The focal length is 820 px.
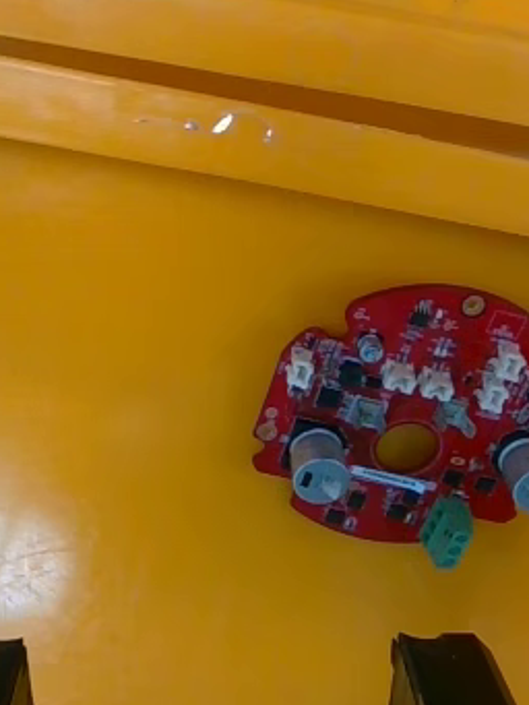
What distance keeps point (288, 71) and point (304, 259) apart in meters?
0.09

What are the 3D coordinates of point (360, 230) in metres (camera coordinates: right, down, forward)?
(0.027, -0.035, 0.229)

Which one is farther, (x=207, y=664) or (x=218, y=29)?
(x=207, y=664)

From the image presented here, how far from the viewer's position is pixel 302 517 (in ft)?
0.86

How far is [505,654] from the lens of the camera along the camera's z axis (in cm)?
29.3

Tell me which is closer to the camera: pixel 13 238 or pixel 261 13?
pixel 261 13

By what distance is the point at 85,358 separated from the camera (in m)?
0.24

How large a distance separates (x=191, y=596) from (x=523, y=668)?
0.395 ft

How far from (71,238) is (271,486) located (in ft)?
0.33

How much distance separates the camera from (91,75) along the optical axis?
0.478 feet

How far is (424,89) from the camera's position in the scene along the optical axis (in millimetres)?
152

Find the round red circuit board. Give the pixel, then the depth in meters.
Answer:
[414,435], 0.249 meters

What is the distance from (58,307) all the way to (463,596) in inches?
6.49

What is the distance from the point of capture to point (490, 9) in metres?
0.21

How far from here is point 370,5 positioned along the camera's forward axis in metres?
0.21

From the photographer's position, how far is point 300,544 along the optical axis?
268mm

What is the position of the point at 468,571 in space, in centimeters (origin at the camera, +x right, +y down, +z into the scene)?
(6.7, 7.2, 27.9)
